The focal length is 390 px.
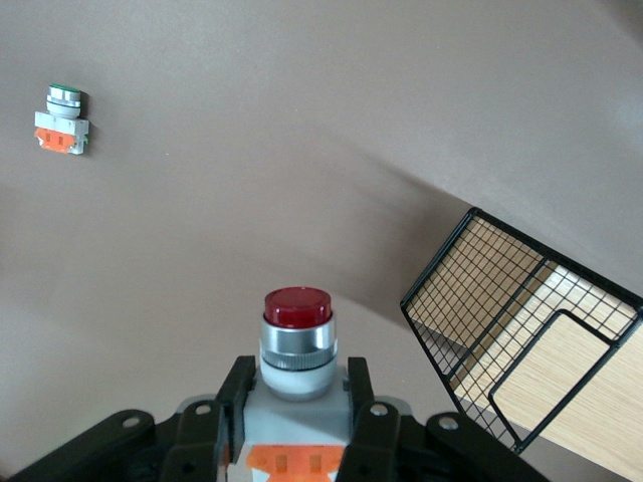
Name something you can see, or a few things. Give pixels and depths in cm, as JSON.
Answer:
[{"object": "basket", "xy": [472, 291], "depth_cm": 41.6}, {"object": "similar white-orange switch block", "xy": [62, 121], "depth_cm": 38.0}, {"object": "red button", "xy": [297, 332], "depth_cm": 12.8}]

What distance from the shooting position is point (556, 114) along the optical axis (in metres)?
0.444

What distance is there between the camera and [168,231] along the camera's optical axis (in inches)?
17.86

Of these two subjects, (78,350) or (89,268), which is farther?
(78,350)

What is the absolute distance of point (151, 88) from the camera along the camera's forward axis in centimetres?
40.1

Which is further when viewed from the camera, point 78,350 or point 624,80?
point 78,350

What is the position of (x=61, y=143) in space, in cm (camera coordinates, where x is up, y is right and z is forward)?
(10.3, -26.4, 38.7)

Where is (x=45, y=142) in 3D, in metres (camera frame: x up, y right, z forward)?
(0.103, -0.278, 0.385)

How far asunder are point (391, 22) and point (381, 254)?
0.841ft

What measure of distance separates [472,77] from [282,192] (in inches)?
9.61

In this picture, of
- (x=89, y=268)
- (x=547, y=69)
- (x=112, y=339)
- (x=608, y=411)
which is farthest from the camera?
(x=112, y=339)

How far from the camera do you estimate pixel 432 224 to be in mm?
478

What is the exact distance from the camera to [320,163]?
441mm

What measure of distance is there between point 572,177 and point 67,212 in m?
0.595

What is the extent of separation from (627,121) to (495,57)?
0.183 meters

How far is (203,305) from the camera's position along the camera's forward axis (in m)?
0.489

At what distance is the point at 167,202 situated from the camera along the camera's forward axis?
17.40 inches

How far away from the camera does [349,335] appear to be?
1.710 ft
